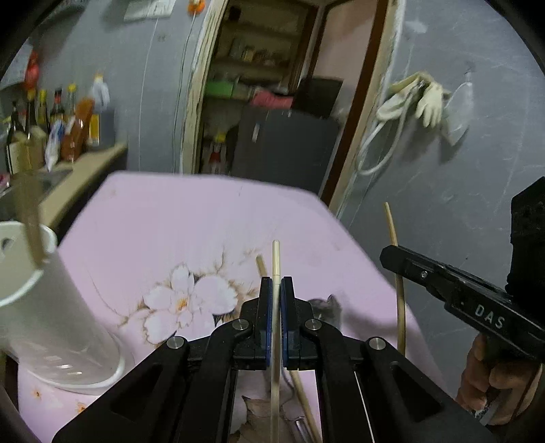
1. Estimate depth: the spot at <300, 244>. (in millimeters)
Approximately 313 millimeters.
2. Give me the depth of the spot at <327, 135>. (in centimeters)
That's 117.4 centimeters.
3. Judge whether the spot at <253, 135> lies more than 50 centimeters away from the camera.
Yes.
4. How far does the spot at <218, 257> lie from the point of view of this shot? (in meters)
0.252 meters or so.
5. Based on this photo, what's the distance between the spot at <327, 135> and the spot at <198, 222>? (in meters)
That's roughly 1.141 meters.
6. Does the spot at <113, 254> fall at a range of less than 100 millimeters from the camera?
No.
